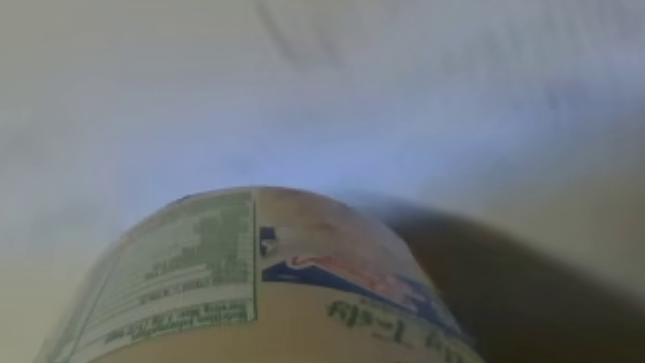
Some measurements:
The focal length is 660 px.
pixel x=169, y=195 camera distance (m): 0.16
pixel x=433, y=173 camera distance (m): 0.15
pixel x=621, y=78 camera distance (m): 0.13
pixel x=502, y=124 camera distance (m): 0.14
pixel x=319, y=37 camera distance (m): 0.13
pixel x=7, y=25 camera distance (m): 0.13
